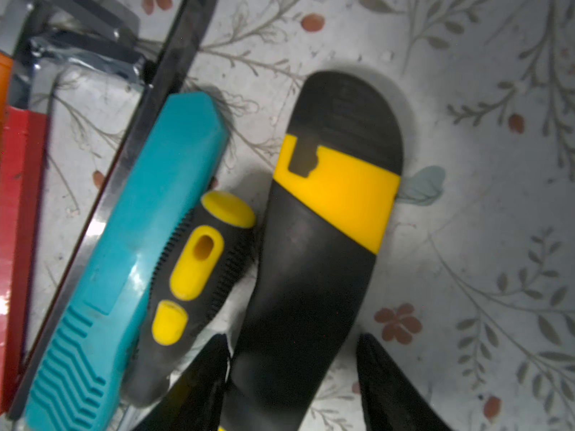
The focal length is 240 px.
Q: how far should the hand go to the side and up or down to be in front of the black-and-yellow handle seen at 202,262
(1) right: 1.0 in; down: 1.6 in
(2) left: 1.0 in; down: 1.6 in
(3) right: 1.0 in; up: 1.6 in
(4) left: 1.0 in; up: 1.6 in
A: (4) left: 1.0 in; up: 1.6 in
Q: Do the fingers need to come up or go down in the wrist cam's view to aim at the teal cutter?
(1) up
(2) down
A: (2) down
Q: Whether the teal cutter is to the gripper's right.
(1) Yes
(2) No
A: (2) No
Q: Tell me the distance between the camera and the black-and-yellow handle seen at 202,262.
(1) 11.2 in
(2) 2.9 in
(3) 5.7 in
A: (2) 2.9 in
